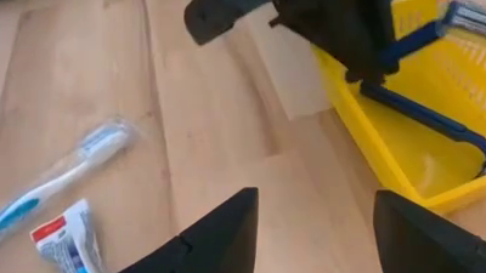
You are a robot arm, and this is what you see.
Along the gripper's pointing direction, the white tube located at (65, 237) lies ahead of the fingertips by 9.9 cm.
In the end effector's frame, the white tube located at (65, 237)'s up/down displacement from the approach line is 8.1 cm down.
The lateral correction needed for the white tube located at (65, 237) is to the left.
